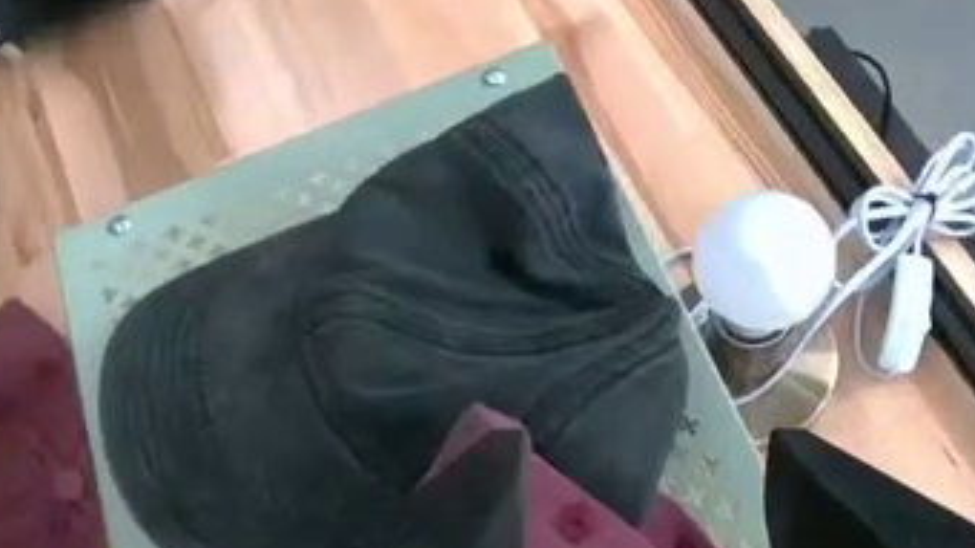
Measured from the fingertips, the dark hat near x=460, y=294 is 214 mm away.
